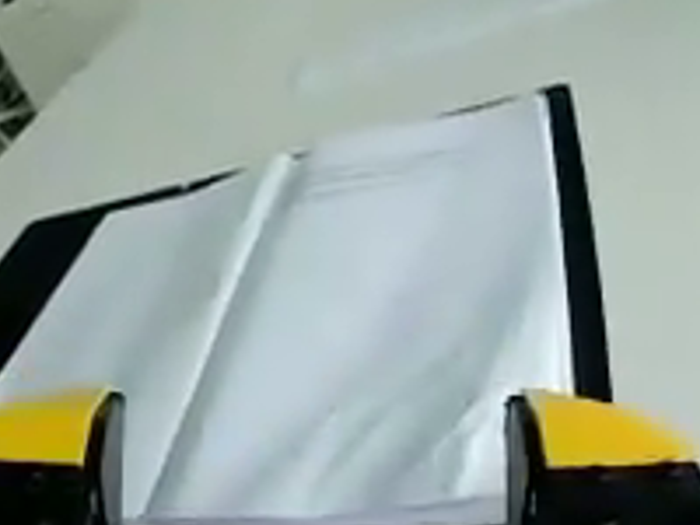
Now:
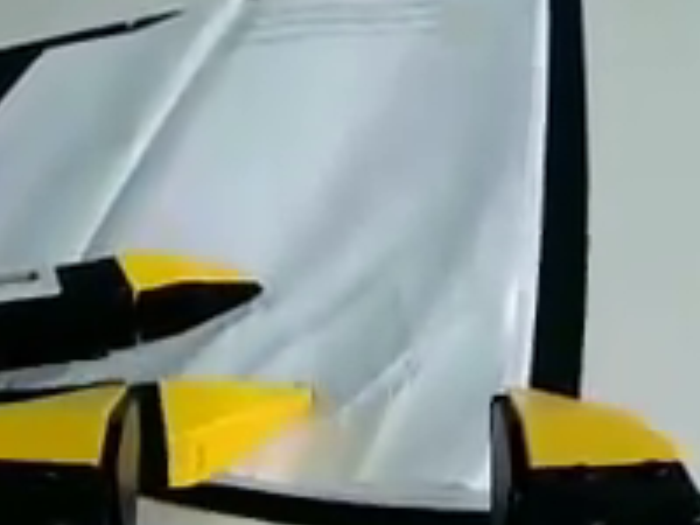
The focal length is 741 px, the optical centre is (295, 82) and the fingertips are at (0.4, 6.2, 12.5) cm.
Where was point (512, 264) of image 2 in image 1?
[546, 347]
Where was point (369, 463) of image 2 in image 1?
[424, 500]
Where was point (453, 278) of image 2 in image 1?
[499, 362]
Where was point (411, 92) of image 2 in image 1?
[449, 227]
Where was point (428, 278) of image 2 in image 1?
[481, 365]
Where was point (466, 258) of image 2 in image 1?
[508, 349]
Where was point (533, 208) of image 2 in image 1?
[560, 306]
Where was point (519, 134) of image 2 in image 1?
[541, 249]
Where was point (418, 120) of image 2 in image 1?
[458, 249]
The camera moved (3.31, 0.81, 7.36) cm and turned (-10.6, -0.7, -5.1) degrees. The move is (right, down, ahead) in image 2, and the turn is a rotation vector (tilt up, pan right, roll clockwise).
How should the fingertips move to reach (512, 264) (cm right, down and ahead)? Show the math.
Same point in image 1: (546, 347)
Lens distortion: too large to triangulate
Depth by eye: about 21.9 cm
Right of the camera: about 6.8 cm
Down from the camera: about 5.7 cm
Offset = (right, down, depth) - fingertips = (6.8, 5.7, 21.9) - (0.4, 6.2, 12.5) = (6.4, -0.5, 9.4) cm
Would closing now pinch that exact spot? no
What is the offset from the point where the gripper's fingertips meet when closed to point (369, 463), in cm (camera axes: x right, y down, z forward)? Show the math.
Same point in image 1: (424, 500)
Lens distortion: too large to triangulate
Depth by eye: about 18.1 cm
Right of the camera: about 2.0 cm
Down from the camera: about 10.3 cm
Offset = (right, down, depth) - fingertips = (2.0, 10.3, 18.1) - (0.4, 6.2, 12.5) = (1.6, 4.1, 5.6) cm
Would closing now pinch that exact spot? no
